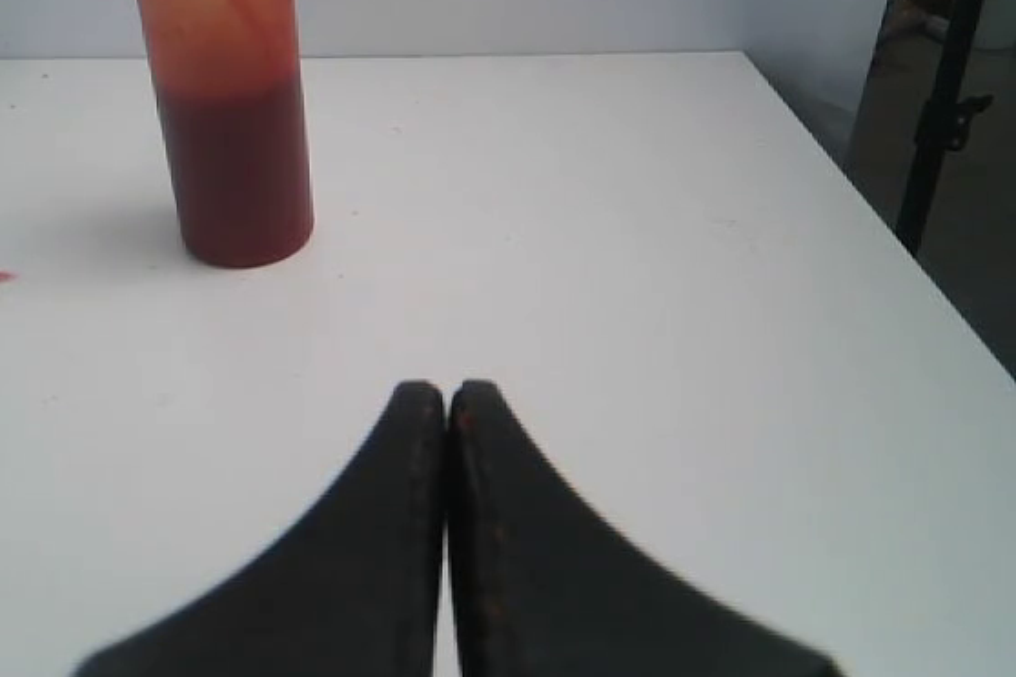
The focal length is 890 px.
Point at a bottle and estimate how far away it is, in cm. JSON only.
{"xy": [224, 80], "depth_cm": 43.3}
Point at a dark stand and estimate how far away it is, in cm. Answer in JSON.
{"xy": [953, 60], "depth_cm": 70.7}
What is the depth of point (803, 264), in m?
0.47
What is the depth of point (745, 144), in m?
0.58
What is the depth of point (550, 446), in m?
0.36
